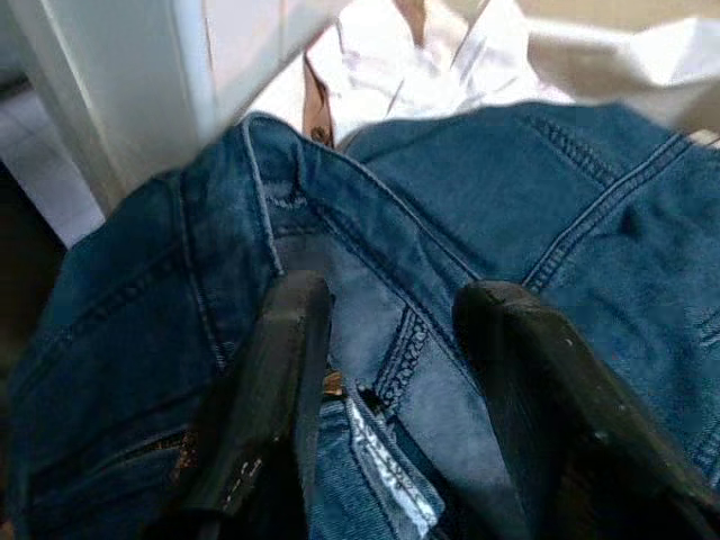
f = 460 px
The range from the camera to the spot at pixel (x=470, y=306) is 9.4 centimeters.
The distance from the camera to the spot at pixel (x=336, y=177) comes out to 17.2 centimeters.
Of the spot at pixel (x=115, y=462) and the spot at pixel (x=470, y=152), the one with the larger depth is the spot at pixel (x=470, y=152).
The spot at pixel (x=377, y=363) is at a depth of 15.2 centimeters.
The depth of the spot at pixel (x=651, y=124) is 20.6 centimeters.
